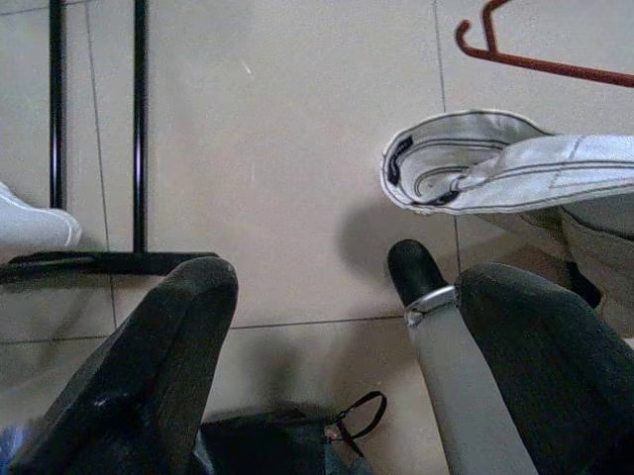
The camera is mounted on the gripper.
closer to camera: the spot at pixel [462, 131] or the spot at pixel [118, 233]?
spot at pixel [462, 131]

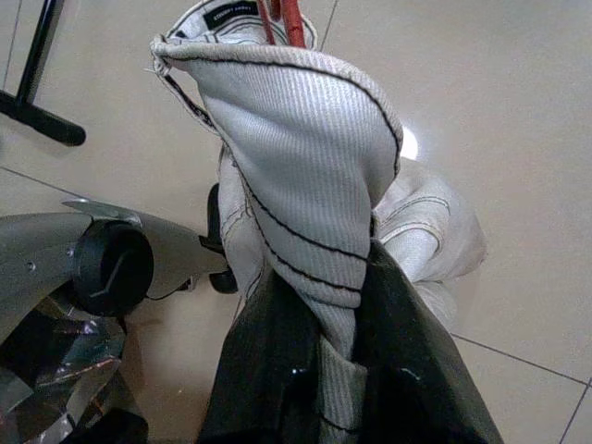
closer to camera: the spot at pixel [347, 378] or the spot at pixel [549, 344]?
spot at pixel [347, 378]

